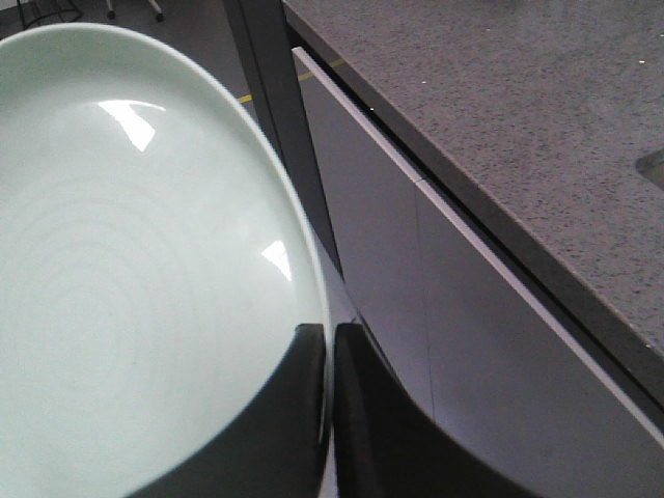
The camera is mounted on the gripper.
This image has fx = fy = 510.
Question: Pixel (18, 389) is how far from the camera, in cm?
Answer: 15.7 cm from the camera.

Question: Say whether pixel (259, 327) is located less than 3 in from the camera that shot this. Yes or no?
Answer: no

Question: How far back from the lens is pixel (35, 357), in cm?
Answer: About 15.8 cm from the camera.

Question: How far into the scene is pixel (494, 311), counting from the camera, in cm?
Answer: Looks like 50.3 cm.

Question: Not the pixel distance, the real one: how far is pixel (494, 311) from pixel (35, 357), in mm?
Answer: ~427 mm

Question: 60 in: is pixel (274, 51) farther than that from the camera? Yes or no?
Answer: no

